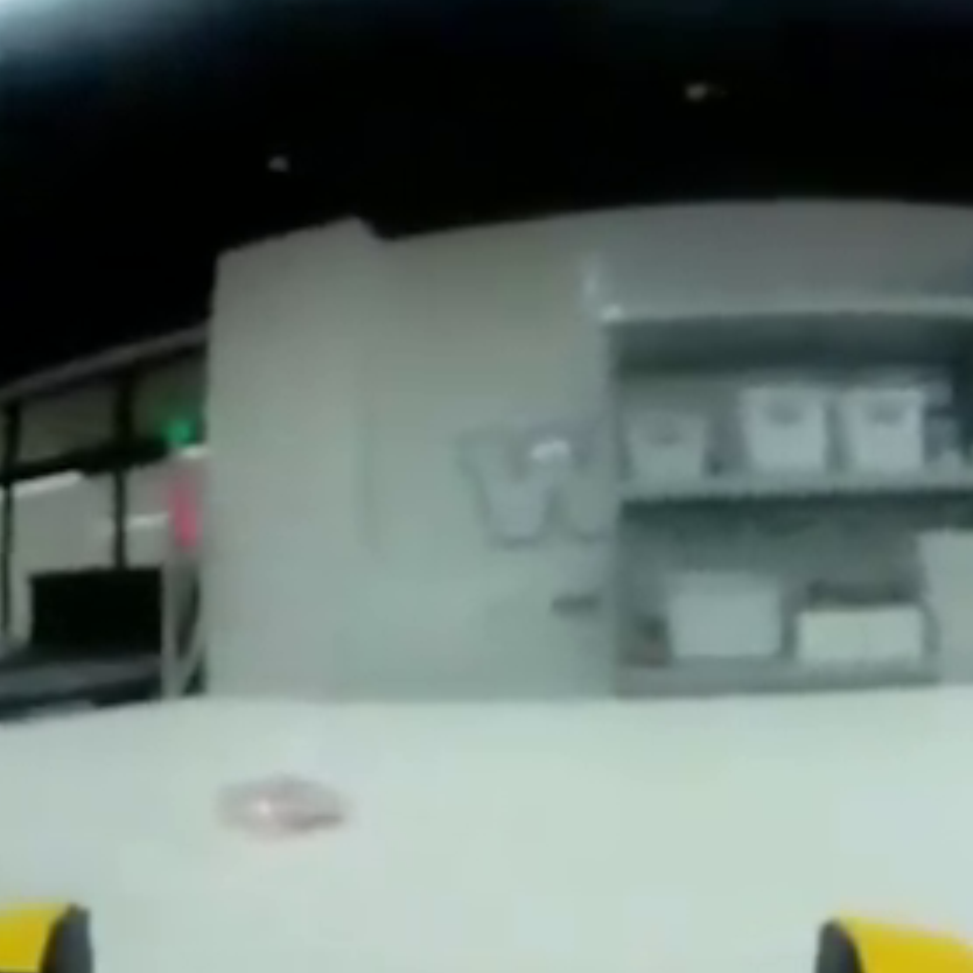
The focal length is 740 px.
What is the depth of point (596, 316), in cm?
263.3
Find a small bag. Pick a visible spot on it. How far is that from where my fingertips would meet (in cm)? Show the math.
Where the fingertips would meet: at (496, 887), depth ≈ 12.8 cm
Small bag: at (288, 803), depth ≈ 45.9 cm
Forward = object depth - fingertip depth = 45.9 - 12.8 = 33.1 cm
Right of the fingertips ≈ -10.6 cm
Down from the fingertips ≈ 8.6 cm
Distance = √(forward² + right² + down²) = √(33.1² + (-10.6)² + 8.6²) = 35.8 cm
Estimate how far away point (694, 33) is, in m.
2.32
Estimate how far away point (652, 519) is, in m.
3.18
